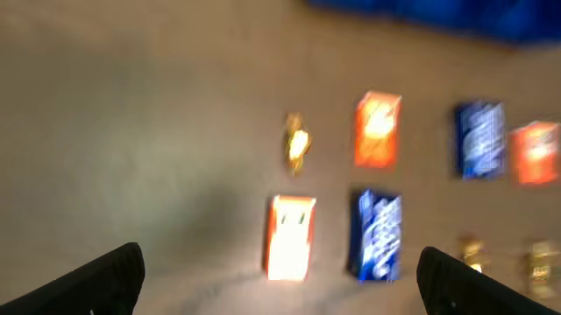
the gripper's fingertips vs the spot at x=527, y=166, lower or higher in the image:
lower
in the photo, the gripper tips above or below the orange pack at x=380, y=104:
below
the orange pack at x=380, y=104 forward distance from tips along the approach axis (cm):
23
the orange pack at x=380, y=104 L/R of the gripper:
right
